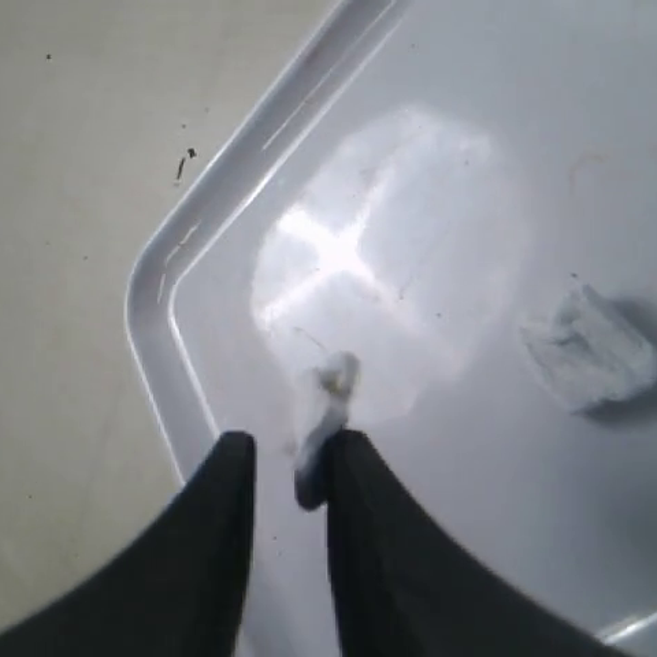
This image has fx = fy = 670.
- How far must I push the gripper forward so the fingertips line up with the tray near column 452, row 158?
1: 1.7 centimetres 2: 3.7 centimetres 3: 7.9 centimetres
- 3
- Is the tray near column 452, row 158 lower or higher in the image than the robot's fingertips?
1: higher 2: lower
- 1
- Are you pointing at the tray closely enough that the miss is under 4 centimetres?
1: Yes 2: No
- 2
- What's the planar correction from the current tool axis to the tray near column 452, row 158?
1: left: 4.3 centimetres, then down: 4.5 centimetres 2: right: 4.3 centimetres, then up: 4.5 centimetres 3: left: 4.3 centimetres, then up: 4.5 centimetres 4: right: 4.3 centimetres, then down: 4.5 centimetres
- 2
